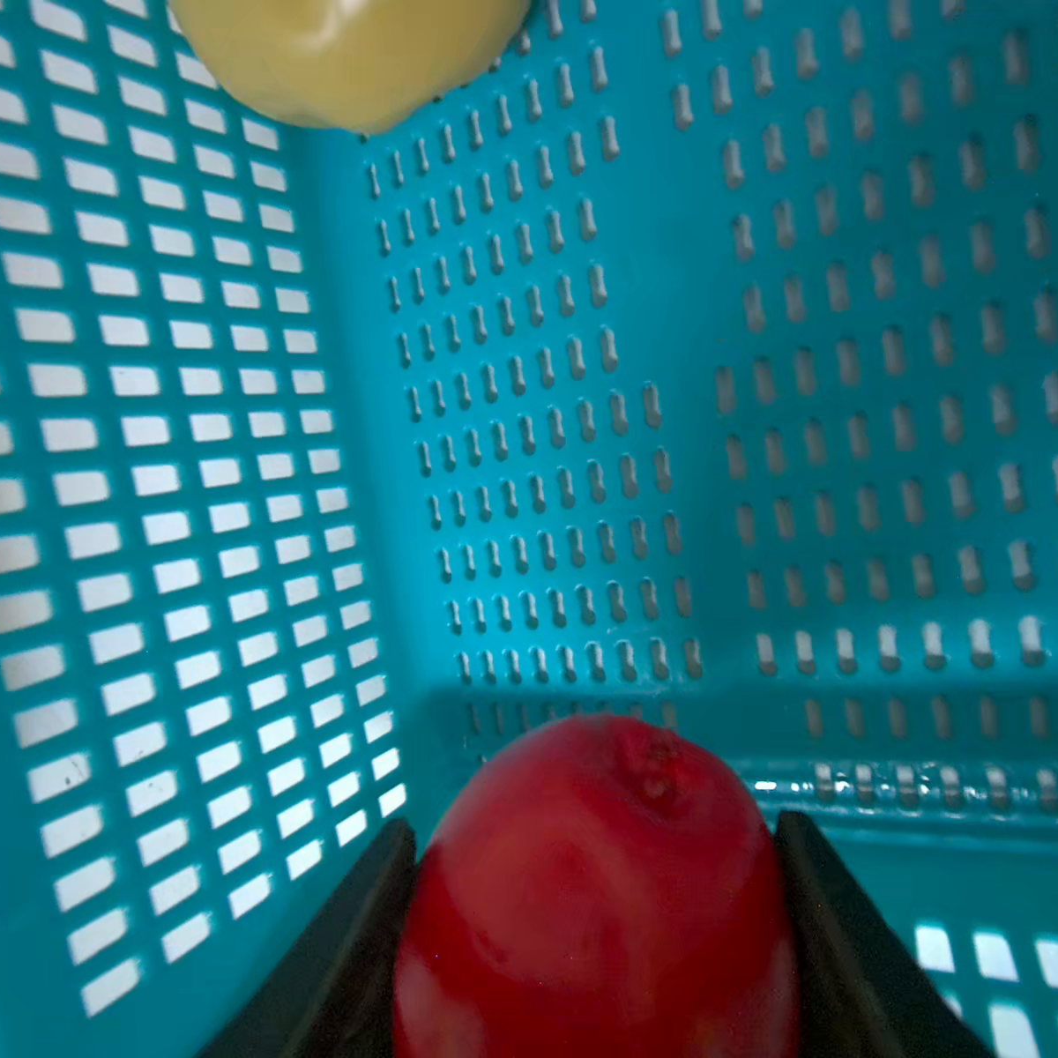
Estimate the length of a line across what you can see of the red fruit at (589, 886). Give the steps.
Actual size ≈ 4.8 cm
Opposite edges: (416, 886), (781, 886)
Size in pixels = 781 − 416 = 365 px
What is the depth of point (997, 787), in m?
0.130
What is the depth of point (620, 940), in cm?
6.9
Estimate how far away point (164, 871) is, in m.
0.129
